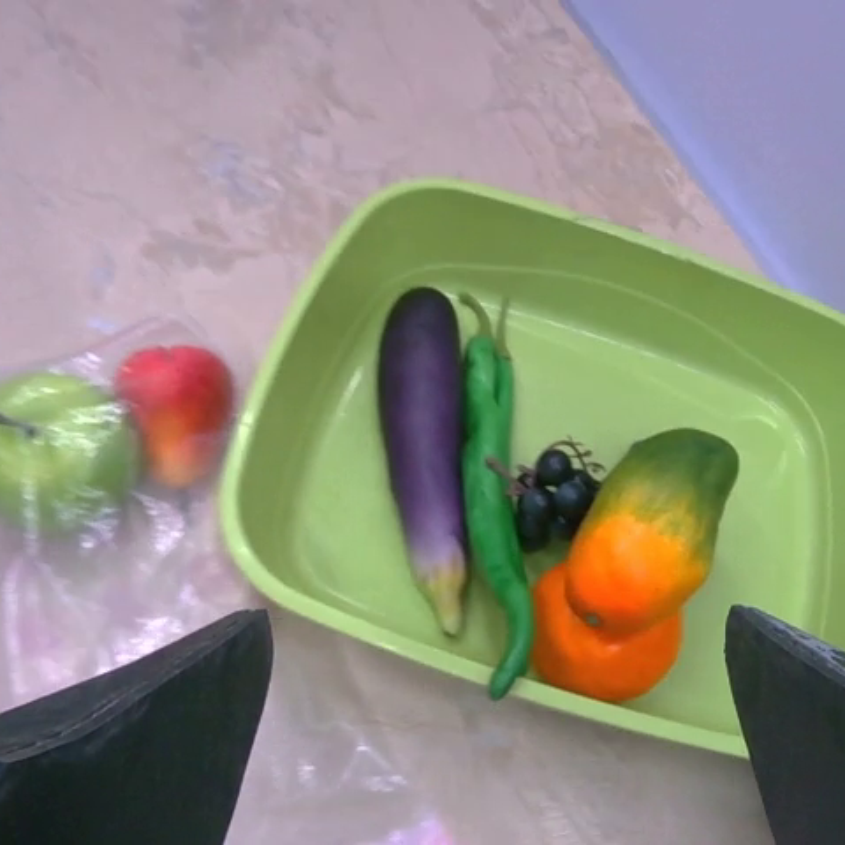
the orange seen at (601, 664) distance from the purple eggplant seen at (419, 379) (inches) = 7
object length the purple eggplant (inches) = 7
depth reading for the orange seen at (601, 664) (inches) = 14
